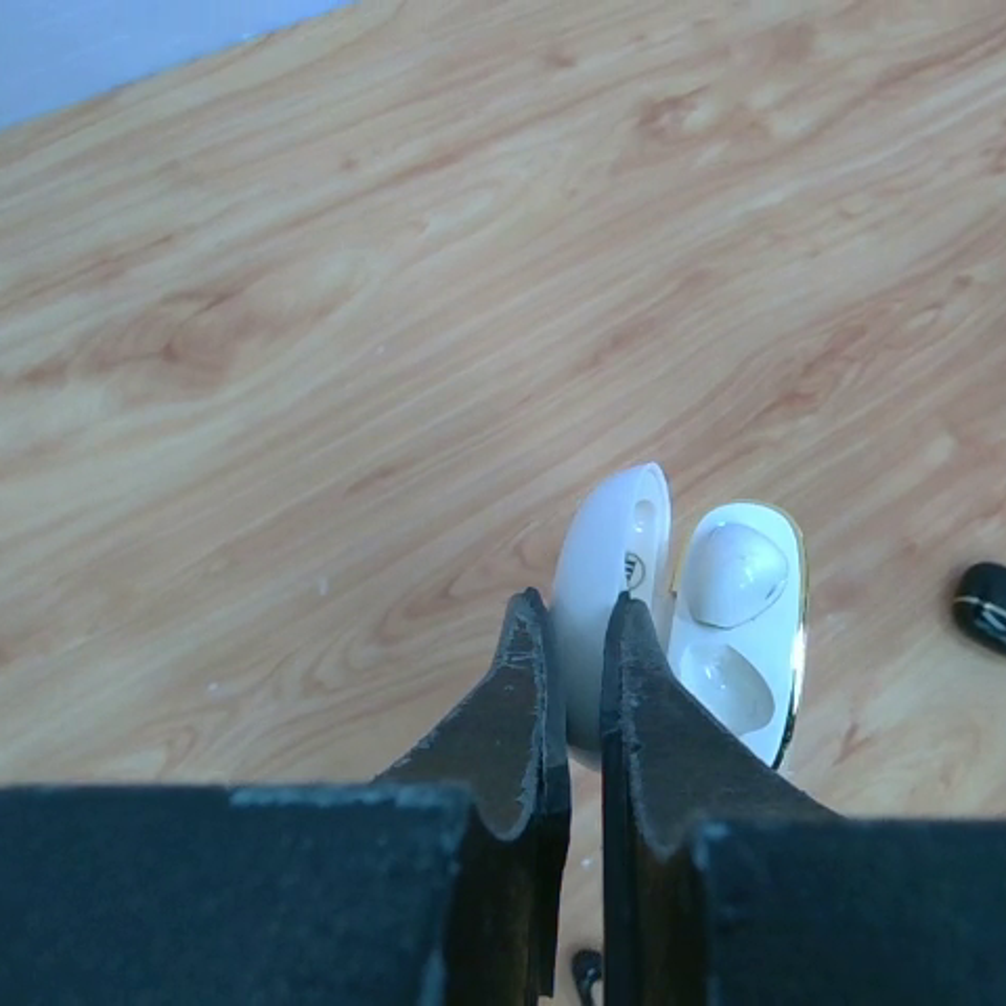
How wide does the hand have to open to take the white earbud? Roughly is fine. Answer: approximately 18 millimeters
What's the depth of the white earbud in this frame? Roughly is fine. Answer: approximately 154 millimeters
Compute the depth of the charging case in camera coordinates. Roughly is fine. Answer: approximately 148 millimeters
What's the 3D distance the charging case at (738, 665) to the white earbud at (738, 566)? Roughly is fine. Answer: approximately 17 millimeters
